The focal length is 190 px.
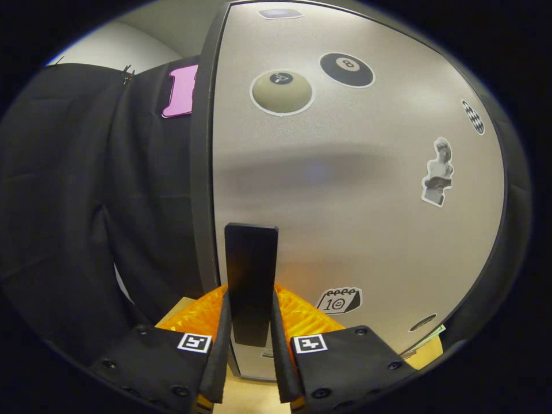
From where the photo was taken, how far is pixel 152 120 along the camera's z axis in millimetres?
553

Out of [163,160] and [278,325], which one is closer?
[278,325]

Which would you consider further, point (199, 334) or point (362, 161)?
point (362, 161)

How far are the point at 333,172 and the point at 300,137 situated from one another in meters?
0.035

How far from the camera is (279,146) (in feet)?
0.400

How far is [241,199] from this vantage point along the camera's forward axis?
5.23 inches

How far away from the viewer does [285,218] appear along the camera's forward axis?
131 mm

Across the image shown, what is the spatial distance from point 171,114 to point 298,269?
2.569ft

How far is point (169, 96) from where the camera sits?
0.553 m

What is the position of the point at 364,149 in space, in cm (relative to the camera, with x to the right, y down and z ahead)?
(6.4, -4.6, 11.4)

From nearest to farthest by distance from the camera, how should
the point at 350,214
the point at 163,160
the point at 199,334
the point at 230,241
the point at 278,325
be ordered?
1. the point at 199,334
2. the point at 278,325
3. the point at 230,241
4. the point at 350,214
5. the point at 163,160

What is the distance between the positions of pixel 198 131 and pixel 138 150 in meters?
0.680

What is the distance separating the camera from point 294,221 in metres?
0.131

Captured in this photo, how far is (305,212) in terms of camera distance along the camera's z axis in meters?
0.128

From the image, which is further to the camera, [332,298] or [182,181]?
[182,181]

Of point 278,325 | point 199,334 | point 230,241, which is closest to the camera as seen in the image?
point 199,334

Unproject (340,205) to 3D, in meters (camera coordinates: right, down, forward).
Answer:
(0.046, -0.001, 0.124)

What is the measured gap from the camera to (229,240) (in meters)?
0.103

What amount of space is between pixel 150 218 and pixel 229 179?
0.657m

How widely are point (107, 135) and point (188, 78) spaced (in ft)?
1.534

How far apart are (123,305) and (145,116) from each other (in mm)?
1118

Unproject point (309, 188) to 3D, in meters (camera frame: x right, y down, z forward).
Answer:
(0.024, -0.014, 0.125)

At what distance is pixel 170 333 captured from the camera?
51mm
